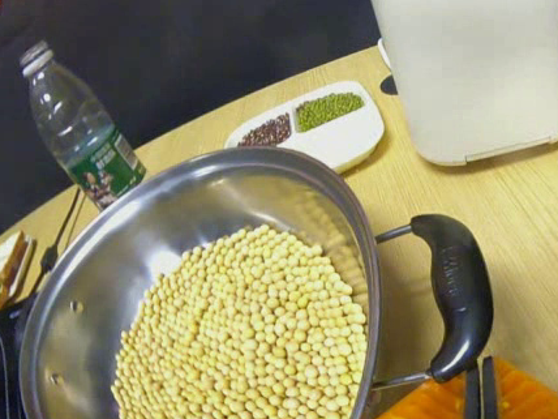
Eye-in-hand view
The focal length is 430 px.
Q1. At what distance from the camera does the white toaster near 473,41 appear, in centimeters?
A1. 17.8 centimeters

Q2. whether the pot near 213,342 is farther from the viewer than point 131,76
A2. no

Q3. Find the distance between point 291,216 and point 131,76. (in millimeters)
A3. 463 millimeters

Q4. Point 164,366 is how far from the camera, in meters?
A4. 0.252 meters

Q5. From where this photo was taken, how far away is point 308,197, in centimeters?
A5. 23.9 centimeters

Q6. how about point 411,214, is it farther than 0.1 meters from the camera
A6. yes

